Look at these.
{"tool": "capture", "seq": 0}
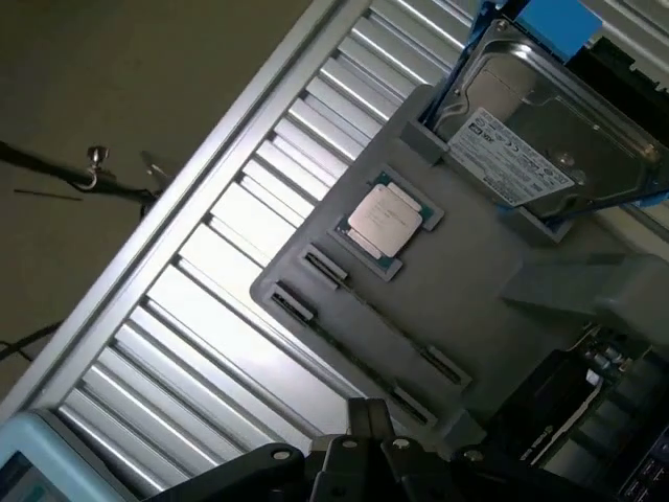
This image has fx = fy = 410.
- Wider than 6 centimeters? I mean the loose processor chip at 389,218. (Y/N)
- N
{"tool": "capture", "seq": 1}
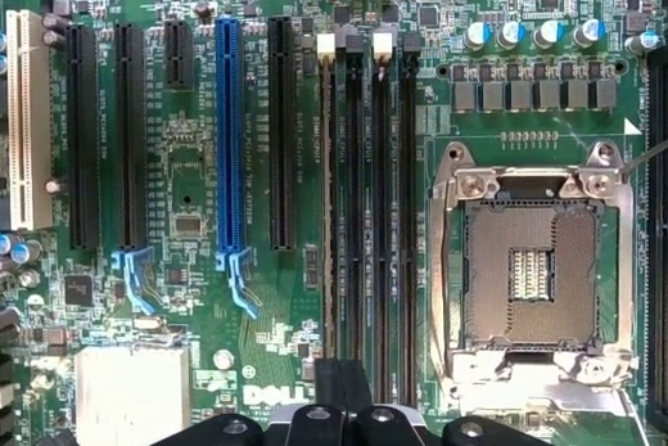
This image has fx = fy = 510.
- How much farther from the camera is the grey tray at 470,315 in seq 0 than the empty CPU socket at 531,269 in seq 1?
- 10.3 centimeters
